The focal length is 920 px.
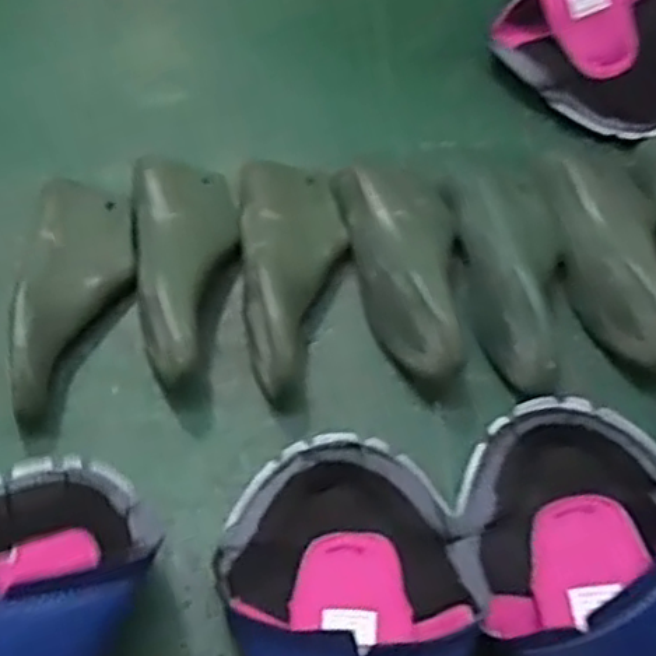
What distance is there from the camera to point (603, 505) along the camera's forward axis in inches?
27.49

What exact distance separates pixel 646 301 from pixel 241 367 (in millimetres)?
328

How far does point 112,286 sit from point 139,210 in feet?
0.292

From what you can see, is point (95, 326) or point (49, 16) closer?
point (95, 326)

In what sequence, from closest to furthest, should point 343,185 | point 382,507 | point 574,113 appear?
point 382,507 < point 343,185 < point 574,113

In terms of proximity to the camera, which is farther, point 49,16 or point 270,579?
point 49,16

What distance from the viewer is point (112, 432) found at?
723 mm

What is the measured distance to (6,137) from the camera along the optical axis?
0.957 m

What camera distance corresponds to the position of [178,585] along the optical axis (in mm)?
674

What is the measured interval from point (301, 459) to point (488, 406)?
0.162m

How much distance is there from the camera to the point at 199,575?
67.8cm

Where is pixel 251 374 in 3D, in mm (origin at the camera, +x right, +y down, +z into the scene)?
(-64, 38, 764)

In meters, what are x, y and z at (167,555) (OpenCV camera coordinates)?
(-0.118, 0.166, 0.679)

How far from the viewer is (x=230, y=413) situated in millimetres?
745

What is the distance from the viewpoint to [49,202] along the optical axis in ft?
2.493

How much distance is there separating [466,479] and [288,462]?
0.140 metres

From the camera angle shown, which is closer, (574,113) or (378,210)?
(378,210)

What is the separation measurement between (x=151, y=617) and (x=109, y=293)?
252 millimetres

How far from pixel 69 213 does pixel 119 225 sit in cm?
4.4

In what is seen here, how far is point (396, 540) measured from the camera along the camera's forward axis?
0.703 m

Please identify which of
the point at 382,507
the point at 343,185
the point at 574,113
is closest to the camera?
the point at 382,507

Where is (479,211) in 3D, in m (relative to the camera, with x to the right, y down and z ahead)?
(0.126, -0.098, 0.775)

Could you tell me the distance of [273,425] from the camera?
741 mm
